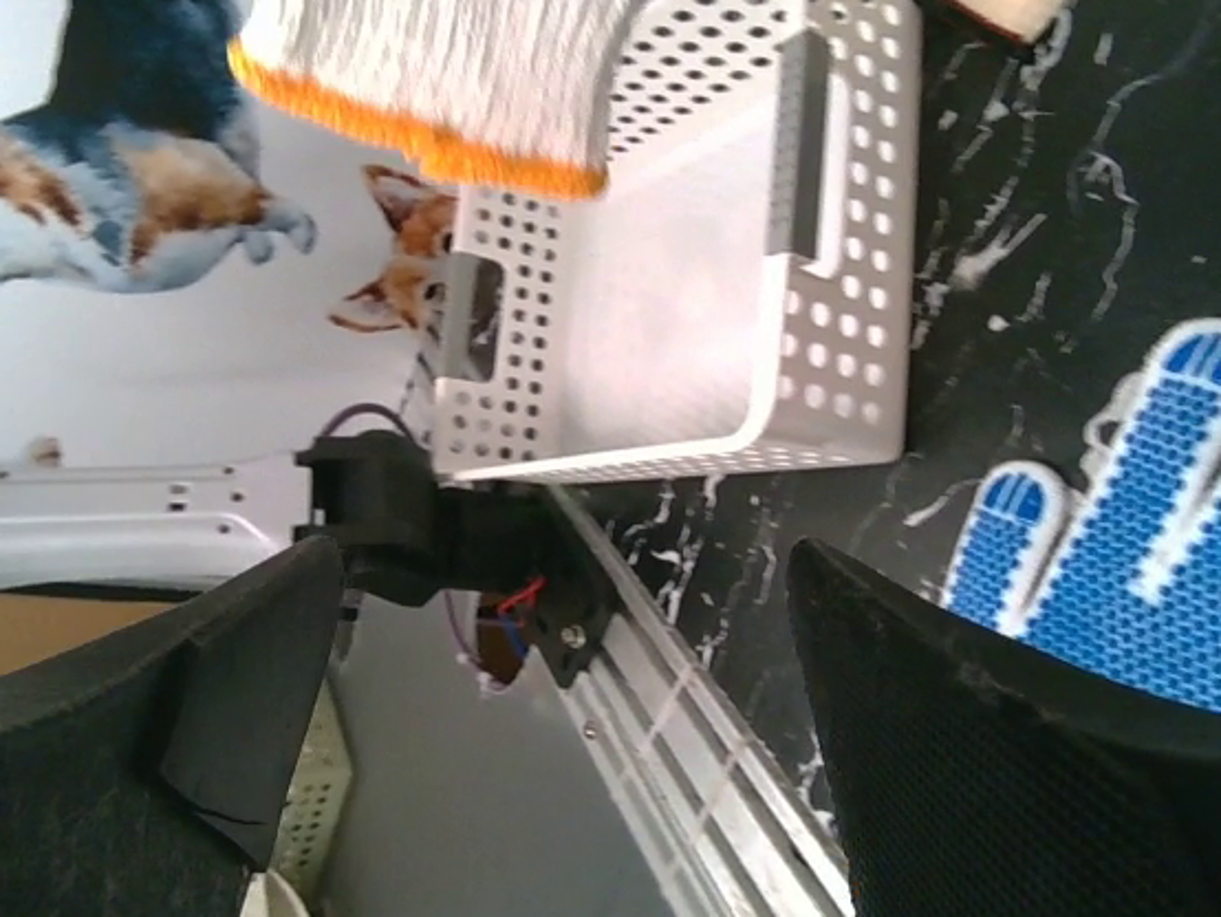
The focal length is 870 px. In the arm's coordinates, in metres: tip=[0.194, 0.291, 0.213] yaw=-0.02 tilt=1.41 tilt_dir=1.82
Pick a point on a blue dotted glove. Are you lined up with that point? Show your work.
Blue dotted glove: at (1147, 585)
Spot straight below the gripper: (1148, 650)
Gap right in the image ~ 0.005 m
Gap up in the image ~ 0.018 m
Image right, in the arm's axes = (cos(yaw), sin(yaw)) = (cos(-0.02), sin(-0.02)) = (1.000, -0.020)
Image up, in the arm's axes = (-sin(yaw), cos(yaw)) = (0.020, 1.000)
Move = gap right * image right + gap up * image up = 0.005 * (1.000, -0.020) + 0.018 * (0.020, 1.000) = (0.005, 0.018) m
New position = tip + move = (0.194, 0.291) + (0.005, 0.018) = (0.199, 0.309) m
Length of the move = sqrt(0.005**2 + 0.018**2) = 0.019 m
Lined up (within 0.02 m)? 0.019 < 0.02, so yes
